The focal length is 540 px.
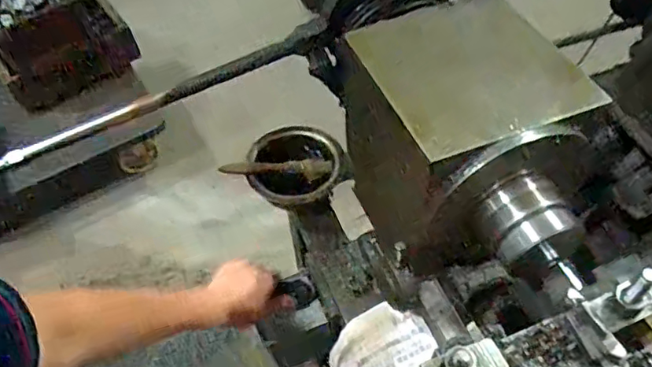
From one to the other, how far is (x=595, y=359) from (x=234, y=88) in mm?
470

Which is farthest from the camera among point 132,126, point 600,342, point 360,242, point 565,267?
point 360,242

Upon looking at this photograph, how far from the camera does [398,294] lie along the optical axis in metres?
0.546

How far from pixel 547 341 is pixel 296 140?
1.501ft

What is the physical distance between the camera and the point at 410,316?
601mm

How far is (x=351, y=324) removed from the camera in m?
0.643

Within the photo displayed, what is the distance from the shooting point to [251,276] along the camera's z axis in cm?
69.7

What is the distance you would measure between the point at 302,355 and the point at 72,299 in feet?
1.168

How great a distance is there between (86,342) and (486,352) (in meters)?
0.304

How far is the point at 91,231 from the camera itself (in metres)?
0.648

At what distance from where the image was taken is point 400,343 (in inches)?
23.49

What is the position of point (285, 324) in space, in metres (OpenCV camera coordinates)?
(-0.054, 0.184, 0.692)

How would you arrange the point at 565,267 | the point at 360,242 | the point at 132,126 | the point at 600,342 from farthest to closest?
the point at 360,242, the point at 132,126, the point at 565,267, the point at 600,342

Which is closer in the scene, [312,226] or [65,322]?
[65,322]

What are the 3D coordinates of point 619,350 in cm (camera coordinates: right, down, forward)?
(20.5, 11.7, 38.0)

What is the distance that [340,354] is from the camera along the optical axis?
636mm

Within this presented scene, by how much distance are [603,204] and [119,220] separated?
588mm

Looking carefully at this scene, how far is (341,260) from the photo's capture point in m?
0.714

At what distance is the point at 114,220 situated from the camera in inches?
26.08

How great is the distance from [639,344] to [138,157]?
0.553m

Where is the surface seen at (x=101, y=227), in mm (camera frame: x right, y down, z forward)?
(-279, 55, 652)

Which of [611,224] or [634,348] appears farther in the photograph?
[611,224]

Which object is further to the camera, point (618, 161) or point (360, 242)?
point (360, 242)
